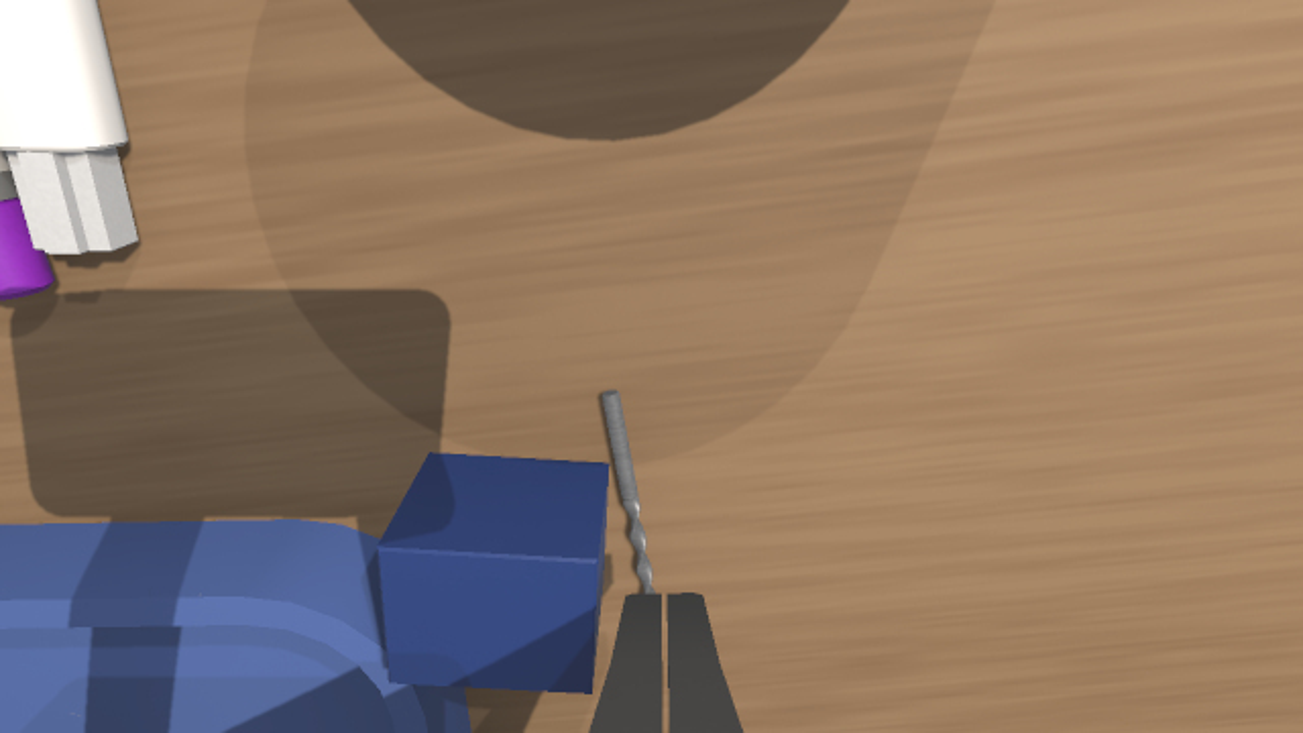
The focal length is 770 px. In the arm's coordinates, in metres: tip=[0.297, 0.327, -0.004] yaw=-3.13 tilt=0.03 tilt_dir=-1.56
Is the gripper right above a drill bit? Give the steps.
Drill bit: pixel (628, 481)
Spot straight below the gripper: (663, 499)
Offset right in the image ≈ -0.006 m
Offset up in the image ≈ 0.006 m
Image right, in the arm's axes = (cos(yaw), sin(yaw)) = (cos(-3.13), sin(-3.13)) = (-1.000, -0.012)
Image up, in the arm's axes = (-sin(yaw), cos(yaw)) = (0.012, -1.000)
Move = offset right * image right + offset up * image up = -0.006 * (-1.000, -0.012) + 0.006 * (0.012, -1.000) = (0.006, -0.006) m
Goal = tip + move = (0.297, 0.327) + (0.006, -0.006) = (0.303, 0.321) m
Distance to move = sqrt(0.006^2 + (-0.006)^2) = 0.008 m
Lined up (within 0.02 m)? 0.008 < 0.02, so yes
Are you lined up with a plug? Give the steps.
Plug: pixel (64, 127)
Spot straight below the gripper: (663, 499)
Offset right in the image ≈ -0.082 m
Offset up in the image ≈ 0.070 m
Image right, in the arm's axes = (cos(yaw), sin(yaw)) = (cos(-3.13), sin(-3.13)) = (-1.000, -0.012)
Image up, in the arm's axes = (-sin(yaw), cos(yaw)) = (0.012, -1.000)
Move = offset right * image right + offset up * image up = -0.082 * (-1.000, -0.012) + 0.070 * (0.012, -1.000) = (0.083, -0.069) m
Goal = tip + move = (0.297, 0.327) + (0.083, -0.069) = (0.380, 0.258) m
Distance to move = sqrt(0.083^2 + (-0.069)^2) = 0.108 m
Lined up (within 0.02 m)? 0.108 >= 0.02, so no
